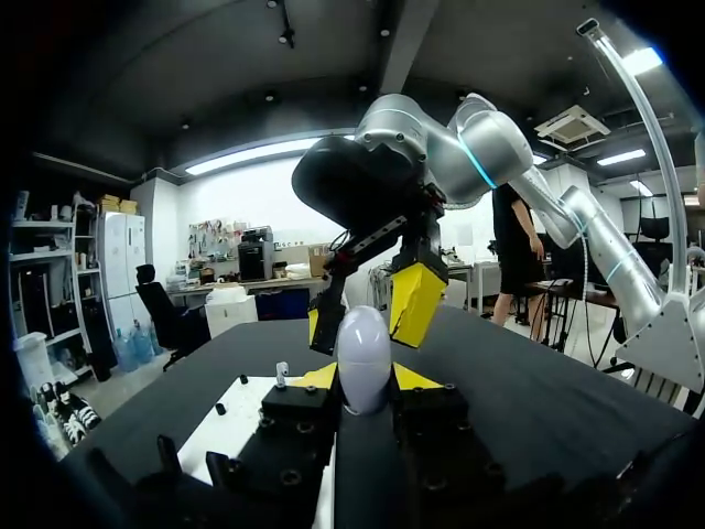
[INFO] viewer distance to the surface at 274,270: 2.7 m
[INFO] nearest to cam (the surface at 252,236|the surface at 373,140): The surface at 373,140
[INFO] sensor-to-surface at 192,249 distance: 2.9 m
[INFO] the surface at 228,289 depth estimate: 2.0 m
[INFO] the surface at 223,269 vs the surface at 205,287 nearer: The surface at 205,287
